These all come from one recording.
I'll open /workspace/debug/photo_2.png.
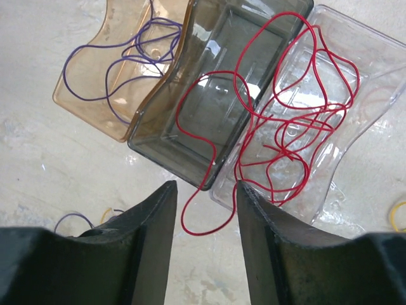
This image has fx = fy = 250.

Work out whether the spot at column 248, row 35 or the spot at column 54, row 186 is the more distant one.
The spot at column 54, row 186
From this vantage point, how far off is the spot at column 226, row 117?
25.5 cm
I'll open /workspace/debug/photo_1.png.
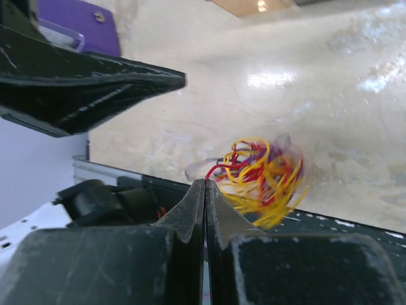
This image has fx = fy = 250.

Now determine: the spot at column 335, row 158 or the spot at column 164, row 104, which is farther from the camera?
The spot at column 164, row 104
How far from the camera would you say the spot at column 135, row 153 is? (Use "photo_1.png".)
47.5 cm
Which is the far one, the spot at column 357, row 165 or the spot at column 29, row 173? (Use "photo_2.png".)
The spot at column 29, row 173
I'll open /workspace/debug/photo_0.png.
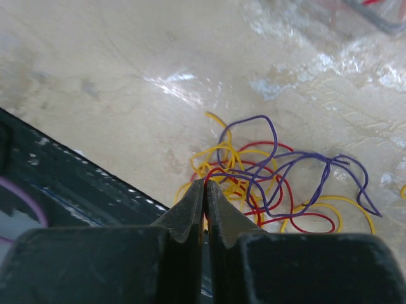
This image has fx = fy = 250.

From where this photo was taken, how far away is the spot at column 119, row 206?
25.8 cm
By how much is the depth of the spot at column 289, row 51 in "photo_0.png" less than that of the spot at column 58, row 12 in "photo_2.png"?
10.1 cm
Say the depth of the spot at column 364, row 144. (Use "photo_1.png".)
24.8 cm
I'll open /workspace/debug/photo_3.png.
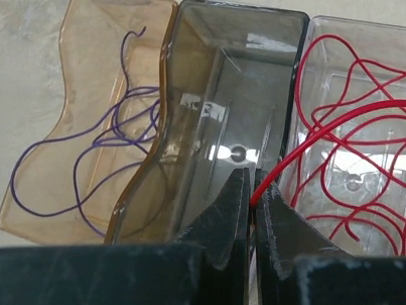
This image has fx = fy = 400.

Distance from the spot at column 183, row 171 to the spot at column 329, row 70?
12.6 cm
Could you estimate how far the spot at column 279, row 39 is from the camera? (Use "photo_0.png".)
17.6 cm
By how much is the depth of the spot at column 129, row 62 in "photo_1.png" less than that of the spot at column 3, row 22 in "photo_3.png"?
25.3 cm
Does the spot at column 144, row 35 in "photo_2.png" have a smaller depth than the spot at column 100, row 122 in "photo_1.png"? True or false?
False
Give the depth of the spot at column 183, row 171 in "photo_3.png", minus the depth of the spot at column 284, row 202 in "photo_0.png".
8.0 cm
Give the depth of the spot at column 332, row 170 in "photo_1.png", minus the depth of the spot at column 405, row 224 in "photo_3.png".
3.6 cm
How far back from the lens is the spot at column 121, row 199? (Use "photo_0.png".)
25.6 cm
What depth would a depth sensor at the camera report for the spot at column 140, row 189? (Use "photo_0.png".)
24.8 cm
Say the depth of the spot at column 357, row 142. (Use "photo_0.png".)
18.1 cm
